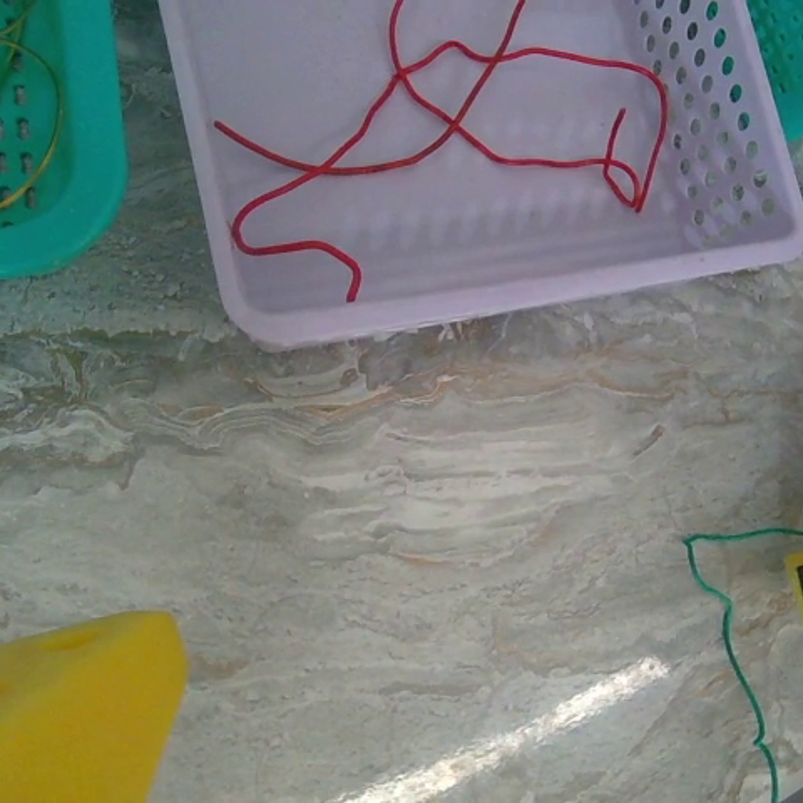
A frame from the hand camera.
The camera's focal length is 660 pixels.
Measured from the fingertips, the pale purple plastic basket at pixel column 509, row 293 is 17.1 cm away.
In the wrist camera frame, the gripper points at the teal plastic basket at pixel column 72, row 218 by going up.
The axial distance from the jaws to the teal plastic basket at pixel column 72, row 218 is 11.5 cm.
The lateral correction needed for the teal plastic basket at pixel column 72, row 218 is to the left.
